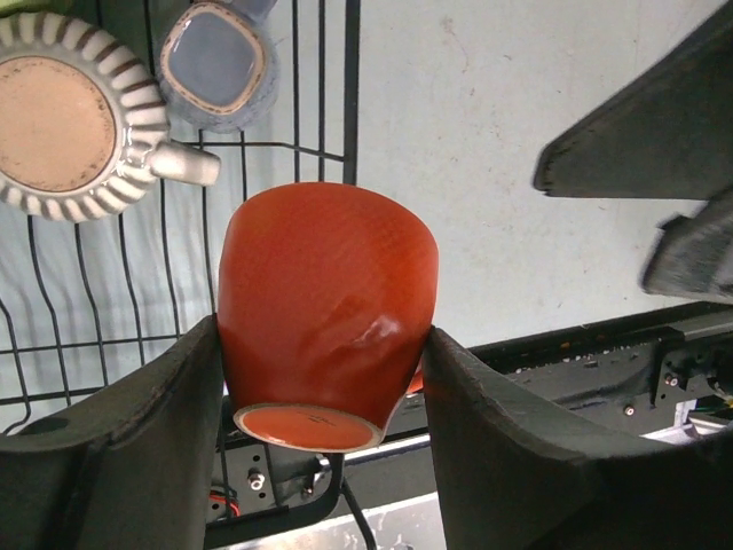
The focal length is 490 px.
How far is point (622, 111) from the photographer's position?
0.439 ft

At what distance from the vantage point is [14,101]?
207 mm

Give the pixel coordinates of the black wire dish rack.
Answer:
(349, 92)

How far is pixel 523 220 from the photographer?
0.43 metres

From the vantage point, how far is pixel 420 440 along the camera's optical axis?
0.47 m

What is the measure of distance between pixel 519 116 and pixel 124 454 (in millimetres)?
398

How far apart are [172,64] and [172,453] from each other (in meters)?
0.19

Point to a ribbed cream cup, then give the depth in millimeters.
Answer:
[49, 115], 213 millimeters

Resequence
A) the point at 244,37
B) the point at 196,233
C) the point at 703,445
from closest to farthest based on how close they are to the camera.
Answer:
the point at 703,445
the point at 244,37
the point at 196,233

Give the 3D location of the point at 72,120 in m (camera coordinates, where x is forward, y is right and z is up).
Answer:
(0.217, -0.135, 0.071)

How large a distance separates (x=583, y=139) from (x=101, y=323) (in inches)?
13.14

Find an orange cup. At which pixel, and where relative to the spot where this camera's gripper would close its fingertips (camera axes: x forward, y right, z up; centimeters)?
(324, 298), offset (-3.7, 0.1, 1.3)

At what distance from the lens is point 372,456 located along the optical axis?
18.01 inches

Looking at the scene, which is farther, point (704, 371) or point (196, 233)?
point (704, 371)

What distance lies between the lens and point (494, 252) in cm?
43.2

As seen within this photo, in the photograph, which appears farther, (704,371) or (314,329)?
(704,371)

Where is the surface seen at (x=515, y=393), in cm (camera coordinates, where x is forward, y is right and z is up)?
(9.3, 2.8, -2.2)

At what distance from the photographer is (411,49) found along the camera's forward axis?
355mm

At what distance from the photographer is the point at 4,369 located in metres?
0.33

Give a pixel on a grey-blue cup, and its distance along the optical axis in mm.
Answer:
(215, 57), 216 mm

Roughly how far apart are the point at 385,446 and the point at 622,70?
382 millimetres
